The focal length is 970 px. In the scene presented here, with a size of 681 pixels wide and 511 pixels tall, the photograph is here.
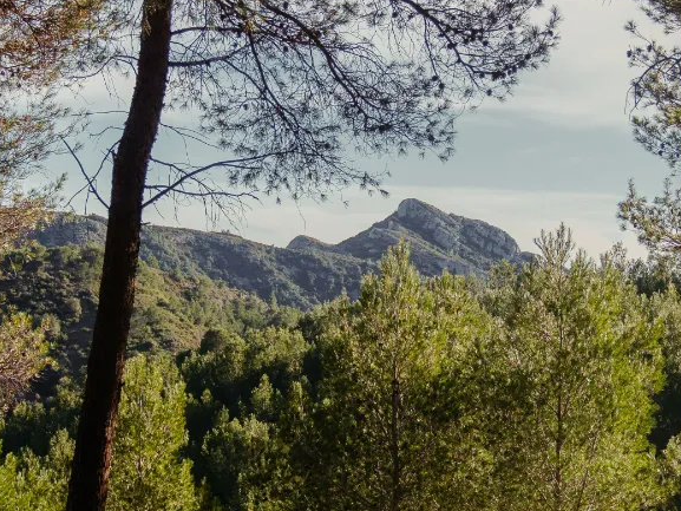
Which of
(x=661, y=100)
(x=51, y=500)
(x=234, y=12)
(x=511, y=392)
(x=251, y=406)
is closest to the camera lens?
(x=234, y=12)

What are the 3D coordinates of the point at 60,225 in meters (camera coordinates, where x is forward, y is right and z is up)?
(9.41, -2.62, 0.26)

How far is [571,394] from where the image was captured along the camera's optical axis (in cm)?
1857

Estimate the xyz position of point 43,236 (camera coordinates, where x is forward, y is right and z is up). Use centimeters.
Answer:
(1195, -353, 21)

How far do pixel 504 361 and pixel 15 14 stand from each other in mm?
13818

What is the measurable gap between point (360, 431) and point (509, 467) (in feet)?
10.1

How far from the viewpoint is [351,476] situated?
1948 cm

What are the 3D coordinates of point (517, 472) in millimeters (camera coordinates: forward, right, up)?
(18857, 3542, -4321)

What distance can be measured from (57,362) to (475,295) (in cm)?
1422

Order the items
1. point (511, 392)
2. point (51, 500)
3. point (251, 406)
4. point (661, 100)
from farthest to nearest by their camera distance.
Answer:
1. point (251, 406)
2. point (51, 500)
3. point (511, 392)
4. point (661, 100)

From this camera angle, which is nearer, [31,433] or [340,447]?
[340,447]

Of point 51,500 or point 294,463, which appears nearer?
point 294,463

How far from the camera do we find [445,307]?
2216cm

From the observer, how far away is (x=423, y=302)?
2043cm

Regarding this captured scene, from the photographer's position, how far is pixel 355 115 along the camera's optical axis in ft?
23.3

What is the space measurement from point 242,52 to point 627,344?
14536mm

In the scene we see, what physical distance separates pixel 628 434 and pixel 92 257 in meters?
11.1

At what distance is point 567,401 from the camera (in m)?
18.6

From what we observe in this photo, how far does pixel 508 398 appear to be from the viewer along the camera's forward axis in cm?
1918

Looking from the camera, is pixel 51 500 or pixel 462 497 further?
pixel 51 500

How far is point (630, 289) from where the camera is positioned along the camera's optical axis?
86.0ft

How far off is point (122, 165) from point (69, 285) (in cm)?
1042

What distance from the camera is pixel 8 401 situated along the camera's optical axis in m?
9.85
